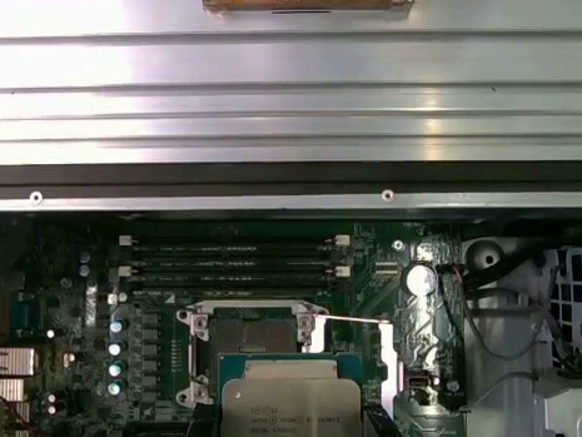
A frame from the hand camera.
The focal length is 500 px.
* **the surface at (516, 381) depth (from camera):** 350 mm
* **depth at the surface at (148, 54):** 368 mm
* **distance to the surface at (429, 125) minus distance to the surface at (477, 188):** 177 mm
